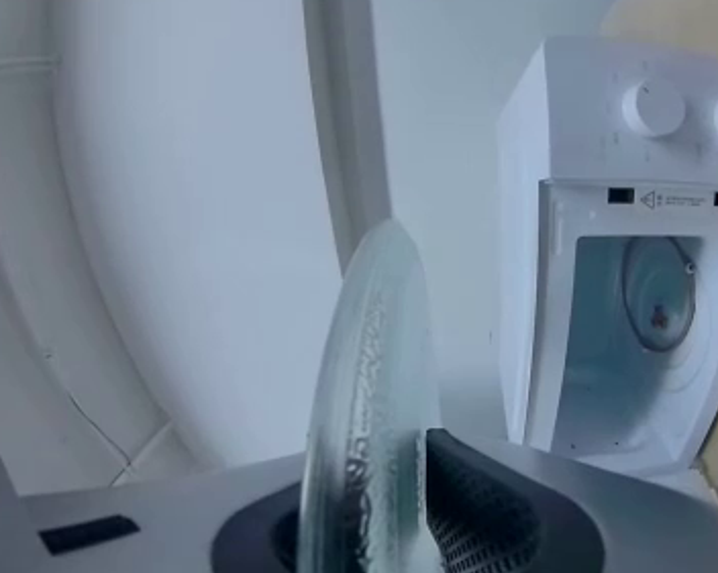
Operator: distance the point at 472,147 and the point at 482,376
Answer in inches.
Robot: 35.5
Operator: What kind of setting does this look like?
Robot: It looks like an indoor room with pale walls.
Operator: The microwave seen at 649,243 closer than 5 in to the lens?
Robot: nope
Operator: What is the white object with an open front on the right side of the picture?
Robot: It is a white microwave with its inside showing.
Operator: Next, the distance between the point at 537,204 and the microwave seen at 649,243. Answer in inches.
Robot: 11.4
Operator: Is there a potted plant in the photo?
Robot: No, there is no potted plant in view.
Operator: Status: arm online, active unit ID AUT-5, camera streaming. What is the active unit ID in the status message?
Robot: AUT-5
